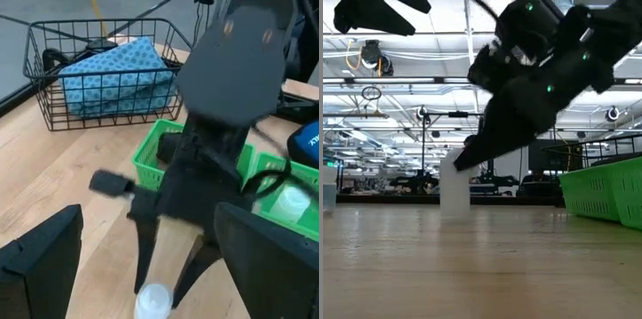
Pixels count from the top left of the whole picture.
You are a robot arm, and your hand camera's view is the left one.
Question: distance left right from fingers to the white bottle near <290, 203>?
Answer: right by 194 millimetres

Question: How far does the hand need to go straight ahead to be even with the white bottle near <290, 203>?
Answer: 215 millimetres

